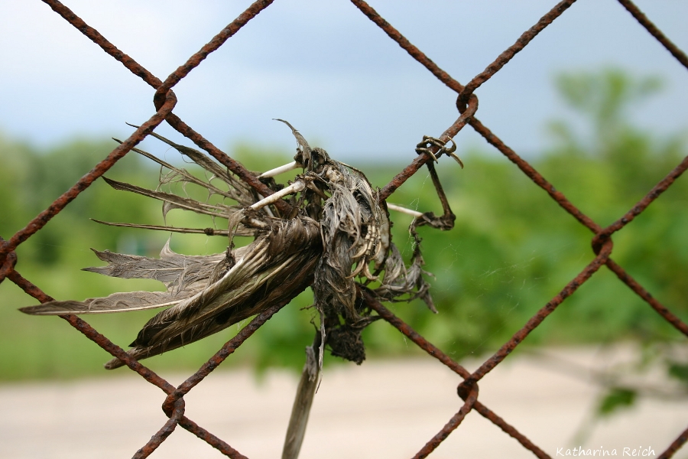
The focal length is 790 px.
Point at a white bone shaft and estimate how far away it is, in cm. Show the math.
Pixel: (280, 195)
Endpoints: (249, 208), (305, 183)
Span in the image = sqrt((305 - 249)**2 + (208 - 183)**2) = 61 px
True span ~ 1.9 cm
Depth = focal length * true span / span in the image = 790 * 1.9 / 61 = 24.6 cm
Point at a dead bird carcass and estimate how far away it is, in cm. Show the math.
Pixel: (271, 261)
Endpoints: (21, 310), (452, 221)
Span in the image = sqrt((452 - 21)**2 + (310 - 221)**2) = 440 px
True span ~ 13.7 cm
Depth = focal length * true span / span in the image = 790 * 13.7 / 440 = 24.6 cm
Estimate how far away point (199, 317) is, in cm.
24.0
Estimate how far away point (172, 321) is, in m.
0.238
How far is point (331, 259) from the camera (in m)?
0.244
